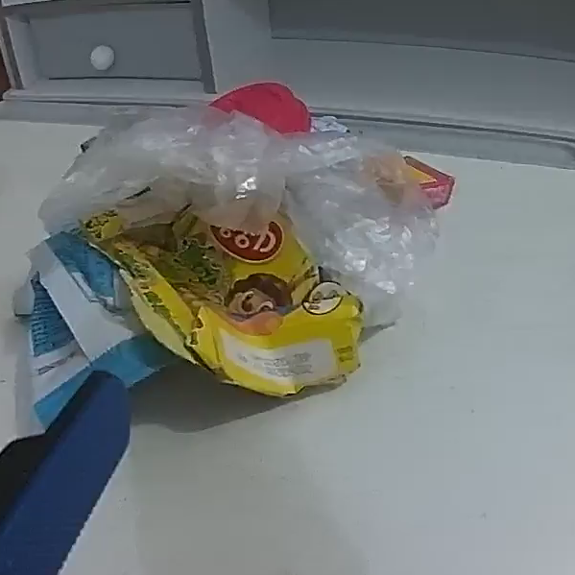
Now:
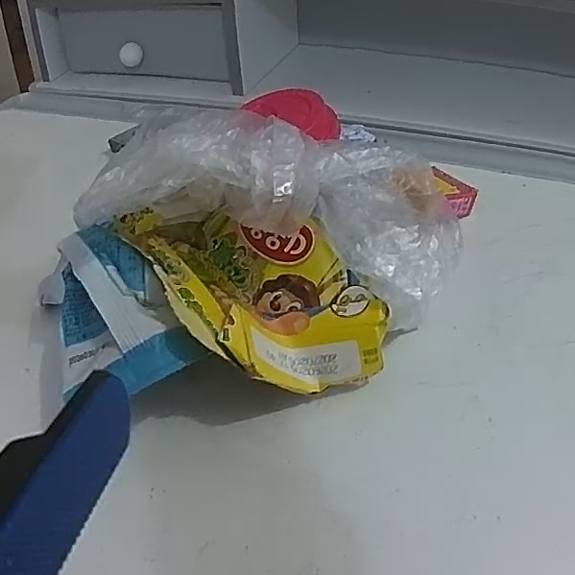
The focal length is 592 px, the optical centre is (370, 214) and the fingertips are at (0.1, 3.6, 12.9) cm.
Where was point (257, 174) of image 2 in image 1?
[220, 170]
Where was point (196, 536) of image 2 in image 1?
[175, 546]
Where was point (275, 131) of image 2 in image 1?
[237, 125]
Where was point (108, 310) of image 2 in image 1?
[75, 318]
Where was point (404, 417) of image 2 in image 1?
[383, 414]
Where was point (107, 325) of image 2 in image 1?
[74, 334]
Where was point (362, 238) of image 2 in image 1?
[331, 232]
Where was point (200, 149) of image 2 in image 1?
[160, 147]
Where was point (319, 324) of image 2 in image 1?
[291, 323]
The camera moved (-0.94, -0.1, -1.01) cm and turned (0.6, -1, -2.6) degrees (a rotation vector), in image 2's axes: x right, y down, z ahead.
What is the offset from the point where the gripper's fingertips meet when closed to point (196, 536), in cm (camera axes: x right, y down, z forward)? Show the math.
In image 1: (175, 546)
Lens distortion: too large to triangulate
Estimated depth ≈ 21.6 cm
Right of the camera ≈ -7.4 cm
Down from the camera ≈ 13.6 cm
Offset = (right, down, depth) - fingertips = (-7.4, 13.6, 21.6) - (0.1, 3.6, 12.9) = (-7.5, 10.0, 8.7) cm
Is that point where the fingertips would close? no
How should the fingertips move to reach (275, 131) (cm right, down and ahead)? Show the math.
In image 1: (237, 125)
Lens distortion: too large to triangulate
Estimated depth ≈ 28.3 cm
Right of the camera = (x - centre x) × depth / focal length = (275 - 370) × 28.3 / 592 = -4.5 cm
Down from the camera = (y - centre y) × depth / focal length = (131 - 214) × 28.3 / 592 = -4.0 cm
Offset = (right, down, depth) - fingertips = (-4.5, -4.0, 28.3) - (0.1, 3.6, 12.9) = (-4.6, -7.6, 15.4) cm
Is that point where the fingertips would close? no
